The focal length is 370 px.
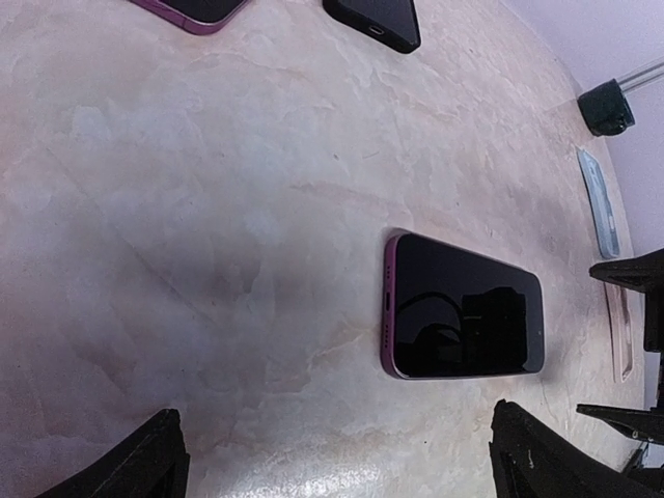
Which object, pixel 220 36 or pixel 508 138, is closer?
pixel 220 36

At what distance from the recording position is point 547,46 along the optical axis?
0.514 meters

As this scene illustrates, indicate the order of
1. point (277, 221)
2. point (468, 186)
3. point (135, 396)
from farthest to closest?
point (468, 186) → point (277, 221) → point (135, 396)

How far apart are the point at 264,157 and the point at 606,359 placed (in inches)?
17.12

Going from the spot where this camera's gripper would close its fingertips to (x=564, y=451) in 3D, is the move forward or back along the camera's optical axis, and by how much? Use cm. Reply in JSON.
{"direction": "back", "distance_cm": 3.3}

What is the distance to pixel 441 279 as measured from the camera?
0.602 ft

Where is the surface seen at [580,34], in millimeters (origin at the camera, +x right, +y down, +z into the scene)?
(466, -405, 496)

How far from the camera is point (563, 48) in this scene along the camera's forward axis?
0.539 metres

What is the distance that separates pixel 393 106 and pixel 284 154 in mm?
88

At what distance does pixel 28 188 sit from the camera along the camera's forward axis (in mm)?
95

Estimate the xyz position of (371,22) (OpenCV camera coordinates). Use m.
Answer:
(0.024, -0.144, 0.201)

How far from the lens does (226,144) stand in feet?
0.467

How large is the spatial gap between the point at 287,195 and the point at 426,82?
5.96 inches

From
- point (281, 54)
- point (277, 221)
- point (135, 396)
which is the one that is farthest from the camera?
point (281, 54)

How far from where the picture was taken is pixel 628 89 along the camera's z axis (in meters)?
0.588

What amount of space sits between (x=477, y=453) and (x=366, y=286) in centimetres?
12.8

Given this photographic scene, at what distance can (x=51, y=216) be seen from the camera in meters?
0.099

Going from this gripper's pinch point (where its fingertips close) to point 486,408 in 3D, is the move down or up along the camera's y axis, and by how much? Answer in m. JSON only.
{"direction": "down", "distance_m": 0.045}

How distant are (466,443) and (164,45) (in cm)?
25.6

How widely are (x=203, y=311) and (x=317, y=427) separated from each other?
0.213 feet

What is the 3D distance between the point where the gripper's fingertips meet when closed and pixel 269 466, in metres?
0.049

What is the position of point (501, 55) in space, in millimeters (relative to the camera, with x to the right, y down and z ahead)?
(189, -218, 342)

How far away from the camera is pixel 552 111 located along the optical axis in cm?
39.5

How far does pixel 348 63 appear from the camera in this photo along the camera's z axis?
194mm

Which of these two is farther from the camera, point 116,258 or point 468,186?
point 468,186

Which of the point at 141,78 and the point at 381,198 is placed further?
the point at 381,198

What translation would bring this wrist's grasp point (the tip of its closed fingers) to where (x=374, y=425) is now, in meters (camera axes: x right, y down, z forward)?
(0.017, 0.028, 0.056)
